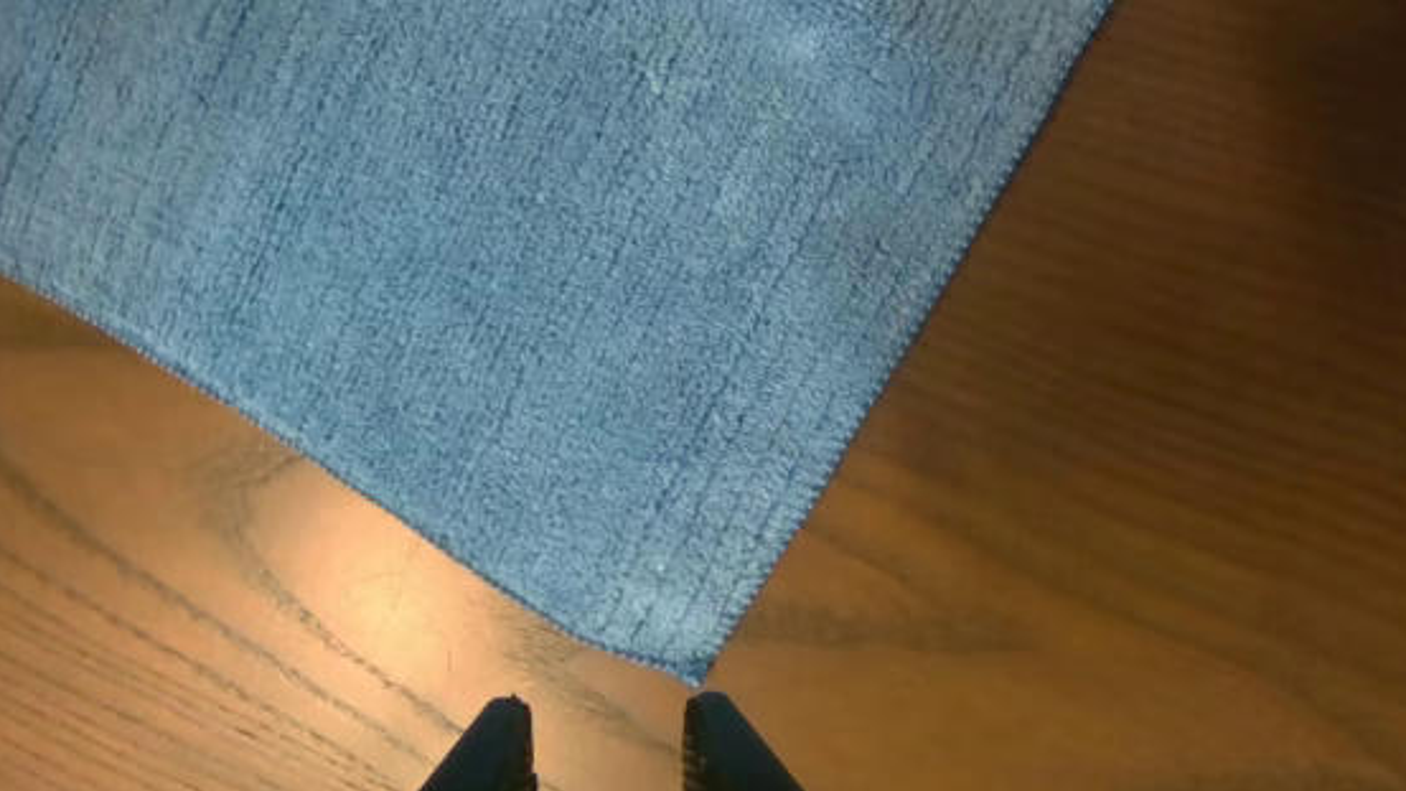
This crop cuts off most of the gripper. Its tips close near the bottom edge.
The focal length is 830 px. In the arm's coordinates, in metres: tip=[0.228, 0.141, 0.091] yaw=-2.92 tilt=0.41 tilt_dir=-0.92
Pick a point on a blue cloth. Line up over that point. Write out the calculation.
Blue cloth: at (540, 240)
Where the gripper would land: (676, 576)
Gap right in the image ≈ -0.033 m
Gap up in the image ≈ 0.080 m
Image right, in the arm's axes = (cos(yaw), sin(yaw)) = (cos(-2.92), sin(-2.92)) = (-0.976, -0.220)
Image up, in the arm's axes = (-sin(yaw), cos(yaw)) = (0.220, -0.976)
Move = gap right × image right + gap up × image up = -0.033 × (-0.976, -0.220) + 0.080 × (0.220, -0.976) = (0.050, -0.071) m
New position = tip + move = (0.228, 0.141) + (0.050, -0.071) = (0.278, 0.070) m
Length of the move = √(0.050² + (-0.071)²) = 0.087 m
Lined up before moving (within 0.02 m)? 0.087 ≥ 0.02, so no
